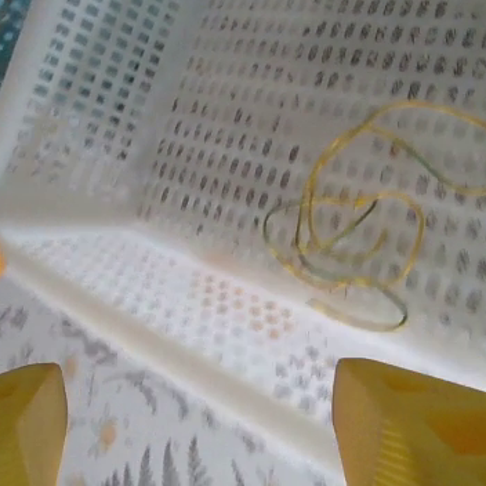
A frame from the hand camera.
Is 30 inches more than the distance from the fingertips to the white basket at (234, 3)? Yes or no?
yes

